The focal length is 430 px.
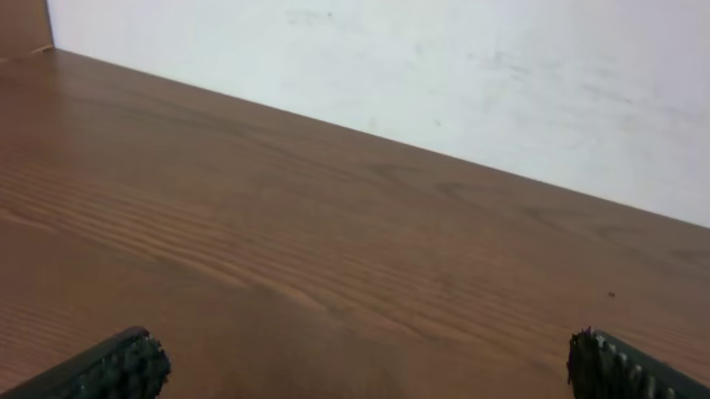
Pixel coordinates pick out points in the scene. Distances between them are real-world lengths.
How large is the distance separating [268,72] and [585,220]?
1.537 feet

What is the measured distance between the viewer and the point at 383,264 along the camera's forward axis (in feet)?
1.243

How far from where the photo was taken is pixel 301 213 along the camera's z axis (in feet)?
1.373

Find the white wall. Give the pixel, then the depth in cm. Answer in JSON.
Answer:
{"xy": [470, 49], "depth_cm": 53.8}

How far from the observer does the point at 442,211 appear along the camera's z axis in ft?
1.571

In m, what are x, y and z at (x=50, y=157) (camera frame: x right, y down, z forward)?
(-0.291, -0.040, 0.411)

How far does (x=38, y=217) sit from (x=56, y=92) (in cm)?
26.1

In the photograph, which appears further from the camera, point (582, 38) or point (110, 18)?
point (110, 18)

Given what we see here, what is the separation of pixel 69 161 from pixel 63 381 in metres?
0.417

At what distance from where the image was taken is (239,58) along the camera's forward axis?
0.599 metres

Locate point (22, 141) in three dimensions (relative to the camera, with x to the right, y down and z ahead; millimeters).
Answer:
(-327, -57, 424)

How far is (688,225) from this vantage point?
1.923 feet

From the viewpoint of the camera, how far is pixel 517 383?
299 millimetres

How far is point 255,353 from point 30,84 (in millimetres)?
480

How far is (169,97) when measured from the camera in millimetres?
580

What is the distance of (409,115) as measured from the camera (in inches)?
23.44

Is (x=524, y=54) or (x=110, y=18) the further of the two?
(x=110, y=18)
